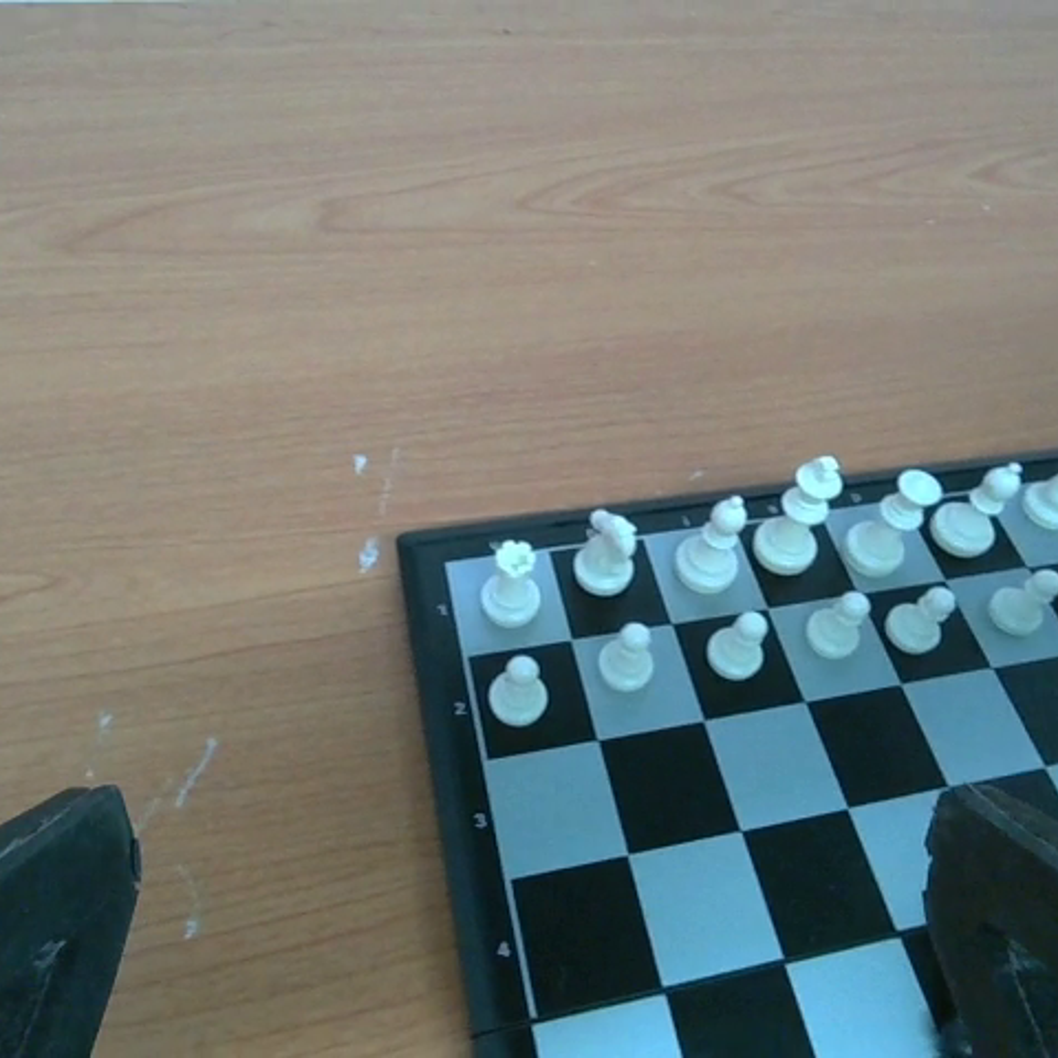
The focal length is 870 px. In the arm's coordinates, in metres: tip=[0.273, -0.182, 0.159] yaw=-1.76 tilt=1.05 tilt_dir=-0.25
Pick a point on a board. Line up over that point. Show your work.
Board: pixel (686, 858)
Going straight down, the gripper lands at: (470, 999)
Gap right in the image ≈ 0.056 m
Gap up in the image ≈ 0.034 m
Image right, in the arm's axes = (cos(yaw), sin(yaw)) = (cos(-1.76), sin(-1.76)) = (-0.188, -0.982)
Image up, in the arm's axes = (-sin(yaw), cos(yaw)) = (0.982, -0.188)
Move = gap right × image right + gap up × image up = 0.056 × (-0.188, -0.982) + 0.034 × (0.982, -0.188) = (0.023, -0.061) m
Goal = tip + move = (0.273, -0.182) + (0.023, -0.061) = (0.296, -0.243) m
Length of the move = √(0.023² + (-0.061)²) = 0.065 m
Lined up before moving (within 0.02 m)? 0.065 ≥ 0.02, so no
